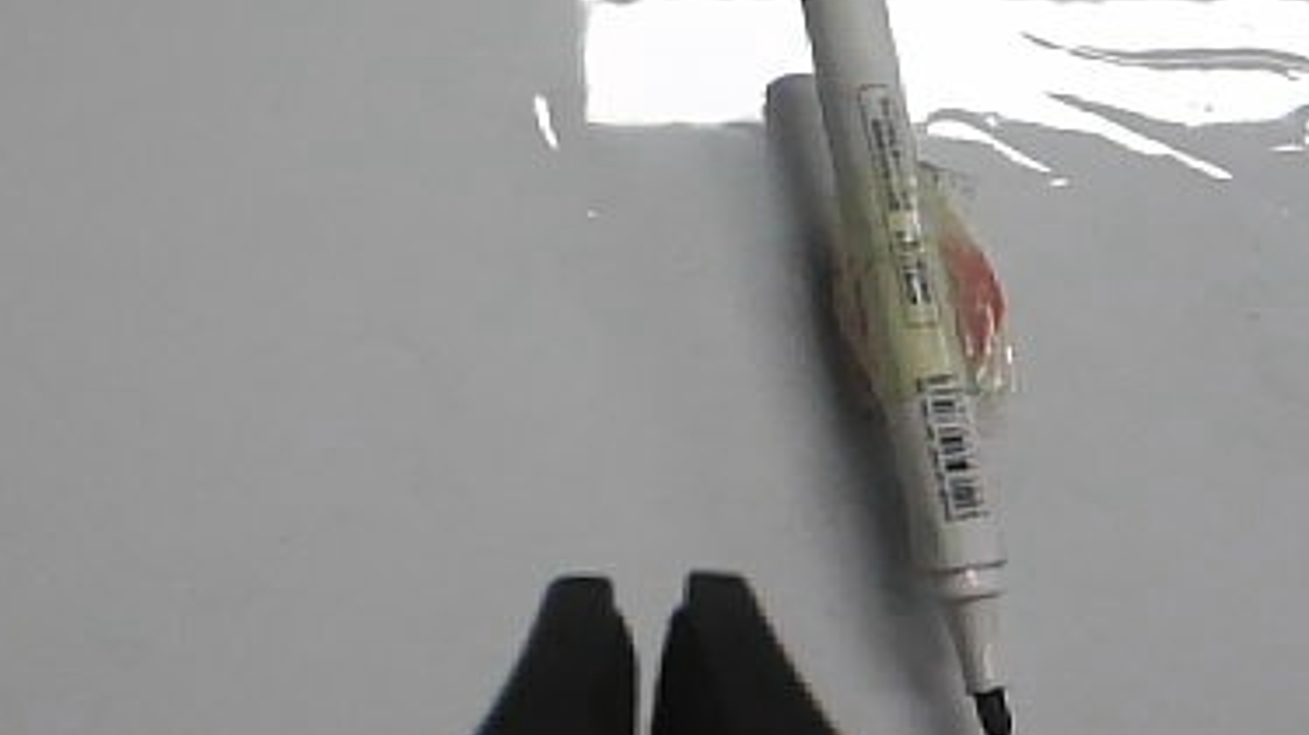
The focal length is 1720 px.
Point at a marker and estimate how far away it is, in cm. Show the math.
Position in the image: (897, 271)
Opposite edges: (869, 353), (957, 333)
Size in pixels = sqrt((957 - 869)^2 + (353 - 333)^2) = 90 px
Physical size: about 1.5 cm
Depth = focal length * physical size / size in pixels = 1720 * 1.5 / 90 = 28.7 cm
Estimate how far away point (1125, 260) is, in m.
0.325
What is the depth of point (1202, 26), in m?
0.346
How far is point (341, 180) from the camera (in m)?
0.317
